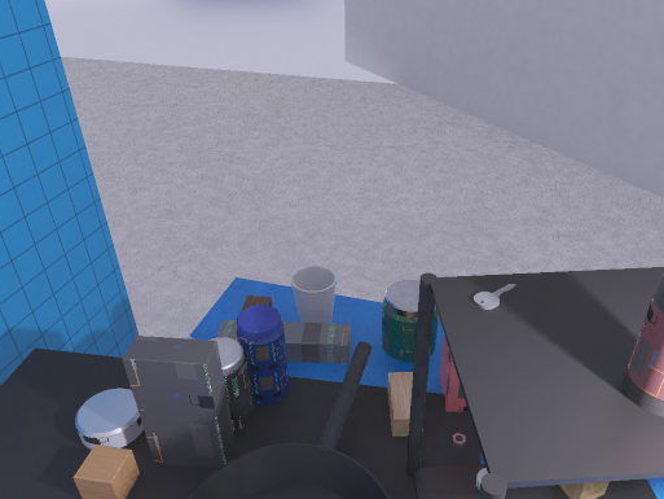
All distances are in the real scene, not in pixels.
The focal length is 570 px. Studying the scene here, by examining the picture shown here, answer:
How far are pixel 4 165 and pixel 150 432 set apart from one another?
477 mm

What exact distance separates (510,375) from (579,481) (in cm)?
9.5

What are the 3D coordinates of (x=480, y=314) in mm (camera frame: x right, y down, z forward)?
(131, 57, 498)

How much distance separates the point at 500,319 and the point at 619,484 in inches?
13.79

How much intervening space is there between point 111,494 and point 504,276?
1.660 feet

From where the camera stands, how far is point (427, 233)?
2893 mm

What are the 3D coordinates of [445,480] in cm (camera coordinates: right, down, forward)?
(13.9, 28.1, 68.6)

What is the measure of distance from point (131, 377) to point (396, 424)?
33.3 cm

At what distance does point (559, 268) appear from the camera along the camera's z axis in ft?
8.53

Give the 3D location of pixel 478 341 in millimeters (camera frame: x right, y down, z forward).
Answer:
(121, 76, 468)

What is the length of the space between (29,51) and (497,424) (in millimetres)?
872

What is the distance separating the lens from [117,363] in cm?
88.7

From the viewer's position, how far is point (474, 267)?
103.46 inches

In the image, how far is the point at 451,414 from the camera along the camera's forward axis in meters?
0.78

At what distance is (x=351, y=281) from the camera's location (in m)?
2.56

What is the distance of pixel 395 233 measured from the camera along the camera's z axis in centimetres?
290.0

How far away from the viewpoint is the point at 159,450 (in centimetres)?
71.3

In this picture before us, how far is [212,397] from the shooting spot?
0.65 metres
